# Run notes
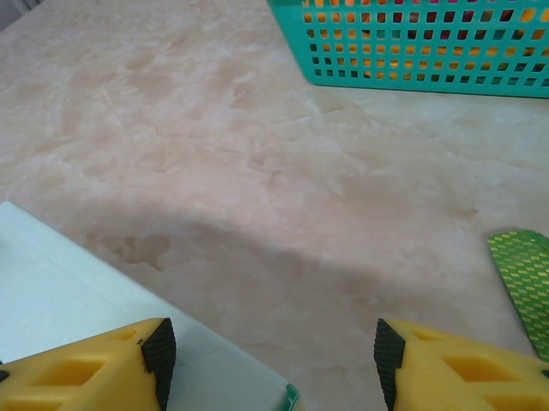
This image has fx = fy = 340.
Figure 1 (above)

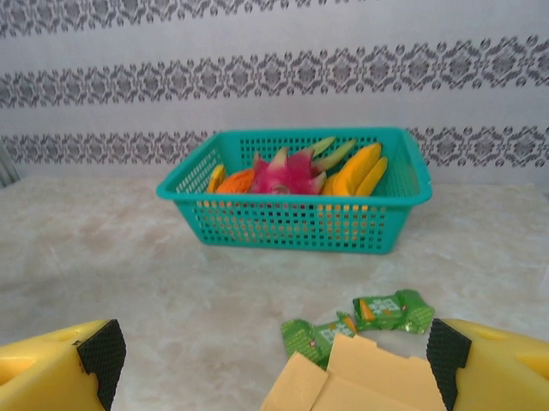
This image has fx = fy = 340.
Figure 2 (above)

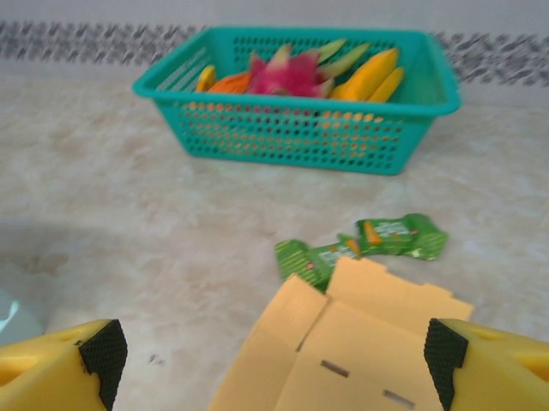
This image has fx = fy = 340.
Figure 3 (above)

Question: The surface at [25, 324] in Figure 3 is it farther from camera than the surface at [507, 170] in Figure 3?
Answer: No

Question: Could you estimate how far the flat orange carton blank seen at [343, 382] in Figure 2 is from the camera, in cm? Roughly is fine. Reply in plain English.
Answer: The distance from the camera to the flat orange carton blank seen at [343, 382] in Figure 2 is 28cm.

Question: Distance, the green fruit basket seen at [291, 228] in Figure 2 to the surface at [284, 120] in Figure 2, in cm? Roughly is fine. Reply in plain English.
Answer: The distance from the green fruit basket seen at [291, 228] in Figure 2 to the surface at [284, 120] in Figure 2 is 26cm.

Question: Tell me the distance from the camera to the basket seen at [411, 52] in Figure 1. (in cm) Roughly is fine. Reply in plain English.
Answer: Looking through the camera, the basket seen at [411, 52] in Figure 1 is about 25cm away.

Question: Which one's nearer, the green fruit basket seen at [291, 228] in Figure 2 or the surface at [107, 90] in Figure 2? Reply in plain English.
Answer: The nearer to the camera, of the green fruit basket seen at [291, 228] in Figure 2 and the surface at [107, 90] in Figure 2, is the green fruit basket seen at [291, 228] in Figure 2.

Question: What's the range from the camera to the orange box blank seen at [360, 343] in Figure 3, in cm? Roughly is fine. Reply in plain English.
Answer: The orange box blank seen at [360, 343] in Figure 3 has a depth from the camera of 24cm.

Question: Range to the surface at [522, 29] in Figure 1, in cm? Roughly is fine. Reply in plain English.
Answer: The camera is separated from the surface at [522, 29] in Figure 1 by 21cm.

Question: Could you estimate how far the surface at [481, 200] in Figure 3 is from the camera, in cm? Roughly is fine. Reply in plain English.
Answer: The camera sees the surface at [481, 200] in Figure 3 at a depth of 37cm.

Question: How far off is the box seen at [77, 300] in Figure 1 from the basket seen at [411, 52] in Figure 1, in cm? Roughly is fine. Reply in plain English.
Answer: Taking depth into account, the basket seen at [411, 52] in Figure 1 and the box seen at [77, 300] in Figure 1 are 26cm apart.

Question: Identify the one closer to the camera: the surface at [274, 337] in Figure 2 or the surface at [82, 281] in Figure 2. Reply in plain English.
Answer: Comparing the surface at [274, 337] in Figure 2 and the surface at [82, 281] in Figure 2, the smaller distance from the camera belongs to the surface at [274, 337] in Figure 2.

